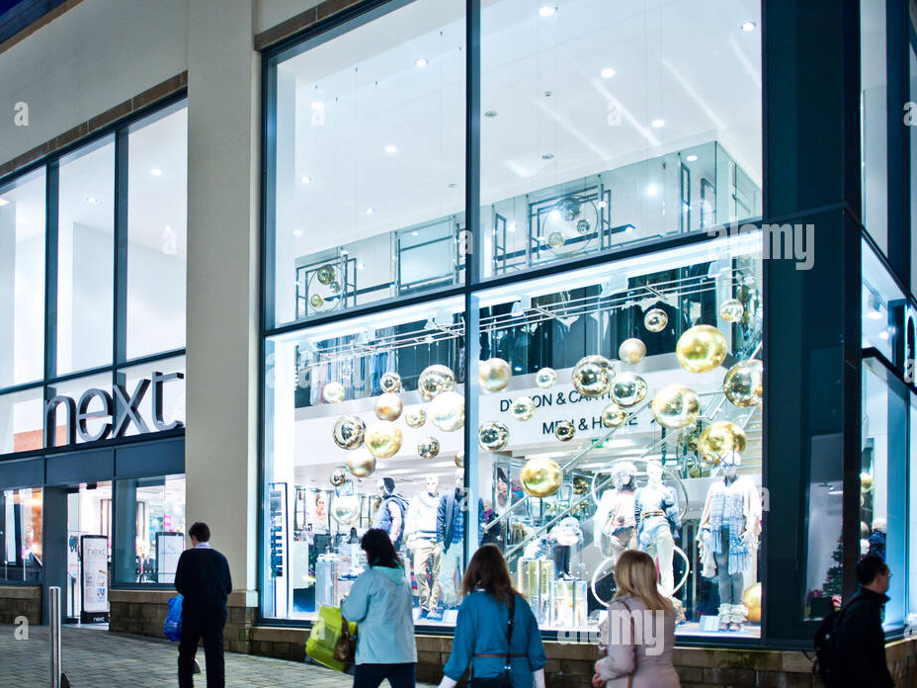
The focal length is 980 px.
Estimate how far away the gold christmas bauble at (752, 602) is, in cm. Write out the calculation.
Opposite edges: (753, 583), (753, 623)
True span ≈ 34.3 cm
Span in pixels = 623 − 583 = 40 px
Distance = focal length × true span ÷ span in pixels = 980 × 34.3 ÷ 40 = 840.4 cm
